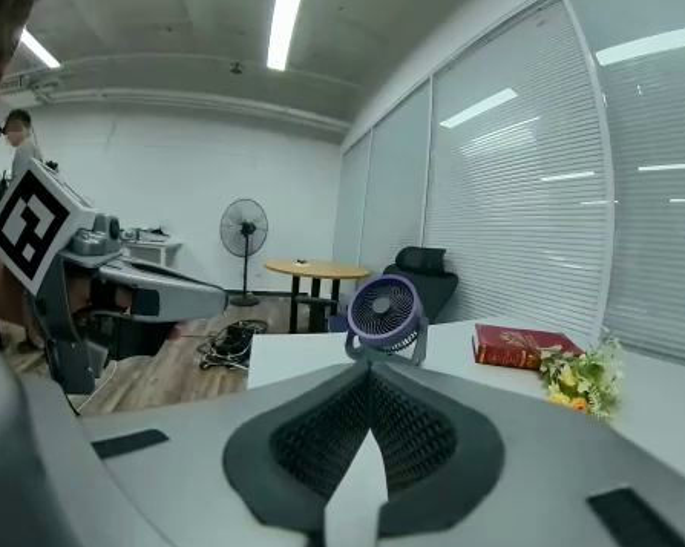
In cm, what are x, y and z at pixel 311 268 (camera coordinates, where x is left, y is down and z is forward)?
(28.3, -4.0, 214.0)

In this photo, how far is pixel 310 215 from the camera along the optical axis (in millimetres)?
3528

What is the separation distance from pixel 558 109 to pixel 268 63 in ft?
8.960

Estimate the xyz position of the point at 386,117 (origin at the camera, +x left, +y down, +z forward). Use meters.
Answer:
(-0.436, -1.629, 2.069)

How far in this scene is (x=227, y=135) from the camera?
300.3 centimetres

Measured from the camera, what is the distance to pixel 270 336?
0.594m

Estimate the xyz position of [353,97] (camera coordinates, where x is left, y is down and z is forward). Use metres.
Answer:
(-0.110, -2.761, 3.052)

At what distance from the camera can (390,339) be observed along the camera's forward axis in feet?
1.355

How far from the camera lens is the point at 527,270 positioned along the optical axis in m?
0.805

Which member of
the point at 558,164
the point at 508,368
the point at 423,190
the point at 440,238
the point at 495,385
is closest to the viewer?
the point at 495,385

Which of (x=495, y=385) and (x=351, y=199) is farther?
(x=351, y=199)

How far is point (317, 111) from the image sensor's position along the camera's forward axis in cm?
308.9

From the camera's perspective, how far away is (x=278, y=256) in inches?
138.18

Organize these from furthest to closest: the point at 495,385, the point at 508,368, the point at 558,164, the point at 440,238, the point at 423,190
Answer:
the point at 423,190 > the point at 440,238 > the point at 558,164 > the point at 508,368 > the point at 495,385

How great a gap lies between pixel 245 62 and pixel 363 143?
1913 millimetres

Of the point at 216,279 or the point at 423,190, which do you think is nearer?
the point at 423,190

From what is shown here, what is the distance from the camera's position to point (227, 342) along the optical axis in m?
2.013

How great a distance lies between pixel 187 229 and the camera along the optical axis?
309.9 centimetres

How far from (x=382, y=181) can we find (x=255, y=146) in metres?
2.250

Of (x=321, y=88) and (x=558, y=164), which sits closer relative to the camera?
(x=558, y=164)

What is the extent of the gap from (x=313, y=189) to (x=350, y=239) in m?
1.194

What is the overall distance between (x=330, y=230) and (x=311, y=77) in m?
2.355

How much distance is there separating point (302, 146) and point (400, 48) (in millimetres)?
2030
